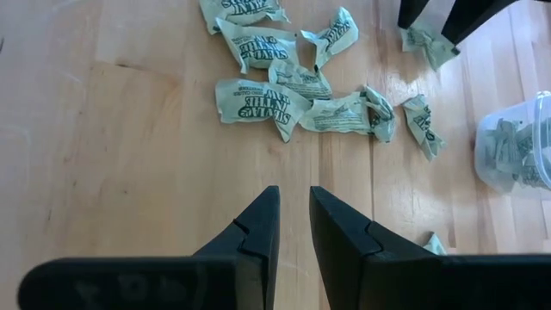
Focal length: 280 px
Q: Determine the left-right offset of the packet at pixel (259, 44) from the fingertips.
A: left: 19 millimeters
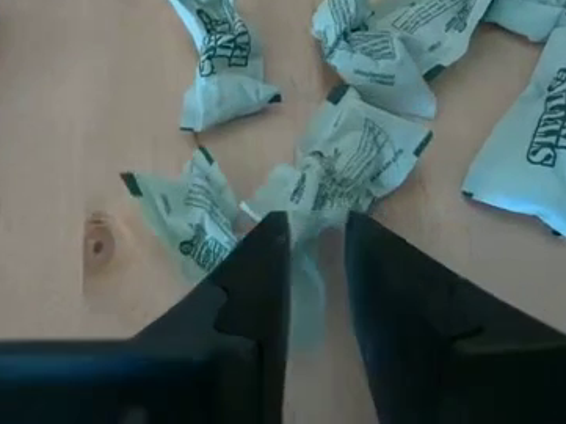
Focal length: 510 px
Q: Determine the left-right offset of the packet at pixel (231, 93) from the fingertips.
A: left: 21 millimeters
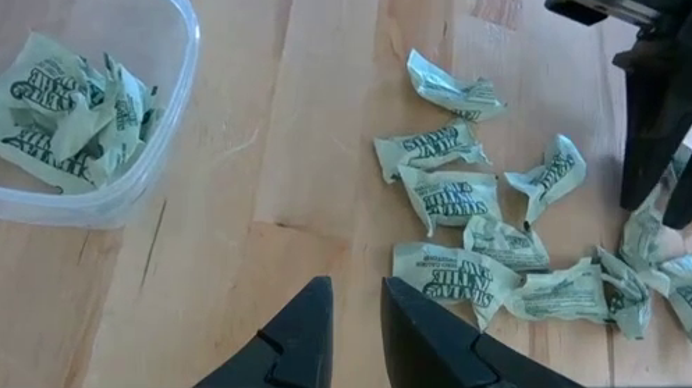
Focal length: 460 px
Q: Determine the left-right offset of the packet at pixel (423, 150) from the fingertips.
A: right: 34 millimeters
